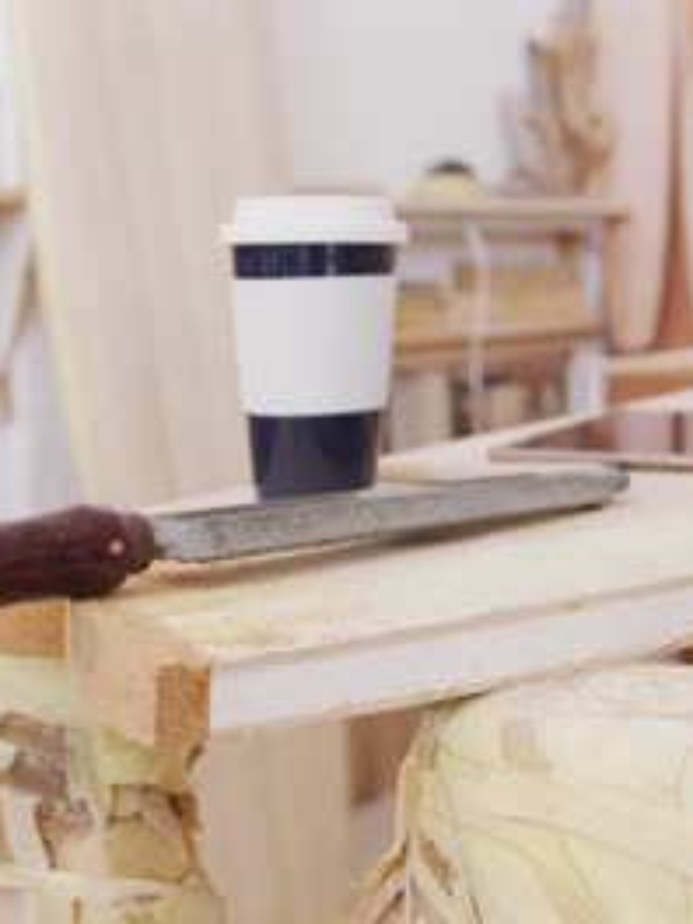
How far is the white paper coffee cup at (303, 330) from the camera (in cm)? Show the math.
Endpoints: (311, 195), (341, 492)
Physical size: about 18.0 cm
Size in pixels = sqrt((341 - 311)^2 + (492 - 195)^2) = 299 px
Focal length: about 1390 px
Depth = focal length * physical size / size in pixels = 1390 * 18.0 / 299 = 83.7 cm
